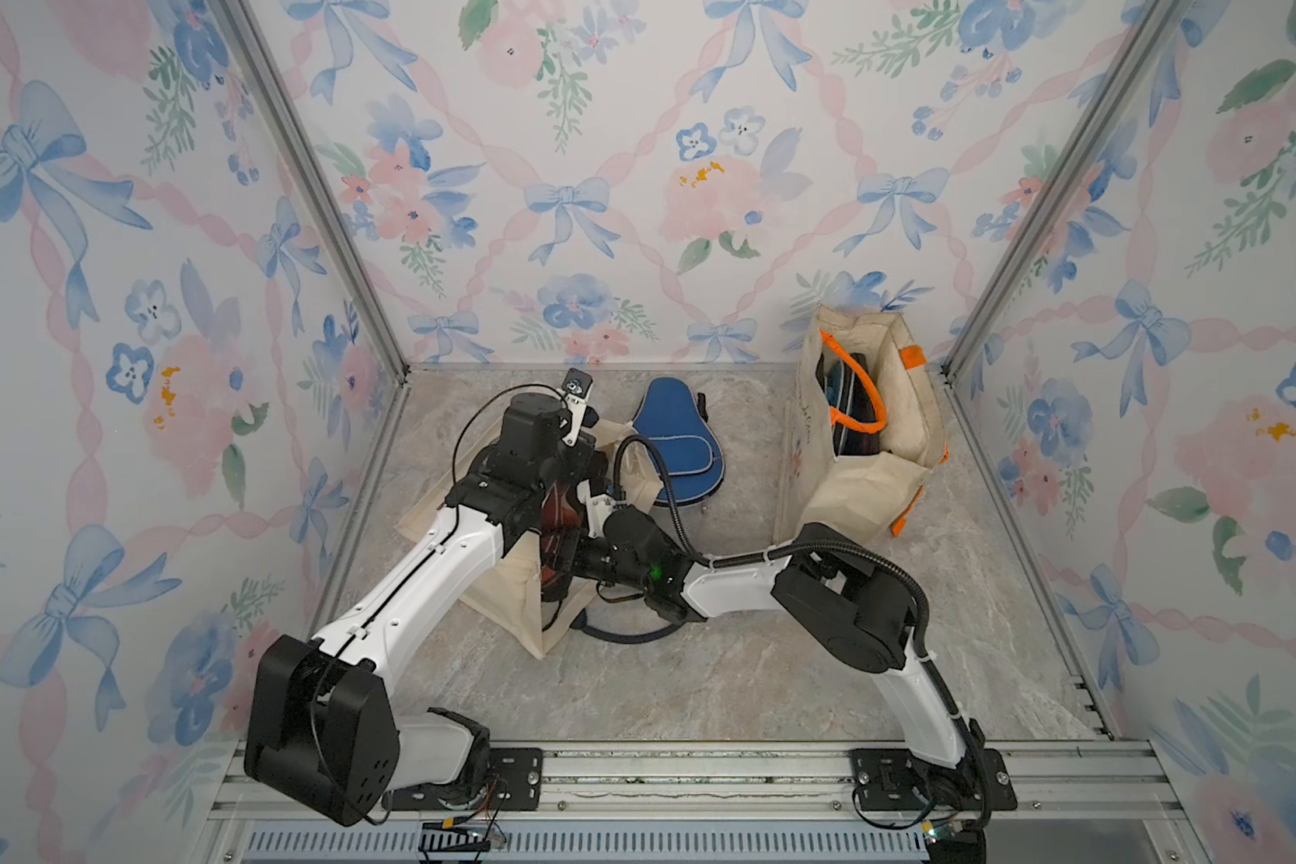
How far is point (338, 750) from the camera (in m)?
0.400
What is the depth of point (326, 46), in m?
0.798
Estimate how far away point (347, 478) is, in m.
1.076
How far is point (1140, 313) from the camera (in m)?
0.801
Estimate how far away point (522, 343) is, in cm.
121.9
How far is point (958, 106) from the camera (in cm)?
86.5
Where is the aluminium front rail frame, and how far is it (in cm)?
(573, 785), 76.5 cm
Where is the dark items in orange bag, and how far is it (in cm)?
(847, 393), 93.2 cm
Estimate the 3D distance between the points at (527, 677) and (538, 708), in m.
0.045
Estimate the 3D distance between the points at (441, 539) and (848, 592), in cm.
39.4
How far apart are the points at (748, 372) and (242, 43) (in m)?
0.963
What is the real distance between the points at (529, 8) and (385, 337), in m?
0.662
